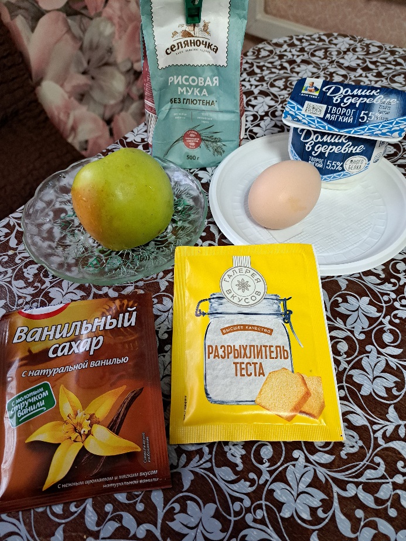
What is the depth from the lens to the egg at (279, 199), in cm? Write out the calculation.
Edges: (248, 194), (320, 194)
Actual size across the view ≈ 5.1 cm
Size in pixels = 320 - 248 = 72 px
Focal length ≈ 370 px
Distance = focal length · actual size / size in pixels = 370 · 5.1 / 72 = 26.2 cm
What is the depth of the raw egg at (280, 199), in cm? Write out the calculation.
Edges: (248, 194), (320, 194)
Actual size across the view ≈ 5.2 cm
Size in pixels = 320 - 248 = 72 px
Distance = focal length · actual size / size in pixels = 370 · 5.2 / 72 = 26.7 cm
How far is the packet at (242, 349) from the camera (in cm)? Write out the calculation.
Edges: (256, 245), (256, 440)
Actual size across the view ≈ 11.5 cm
Size in pixels = 440 - 245 = 195 px
Distance = focal length · actual size / size in pixels = 370 · 11.5 / 195 = 21.8 cm
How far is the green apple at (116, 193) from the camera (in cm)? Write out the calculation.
Edges: (71, 199), (173, 199)
Actual size across the view ≈ 6.8 cm
Size in pixels = 173 - 71 = 102 px
Distance = focal length · actual size / size in pixels = 370 · 6.8 / 102 = 24.7 cm
